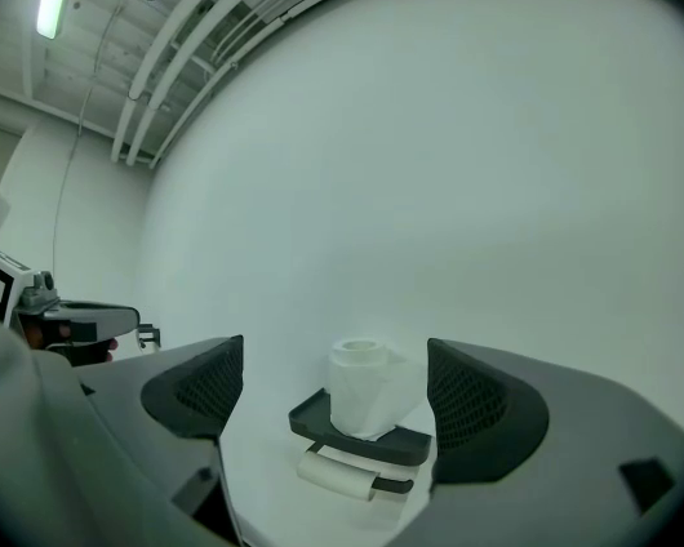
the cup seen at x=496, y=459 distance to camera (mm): No cup visible.
roll (x, y): x=363, y=388
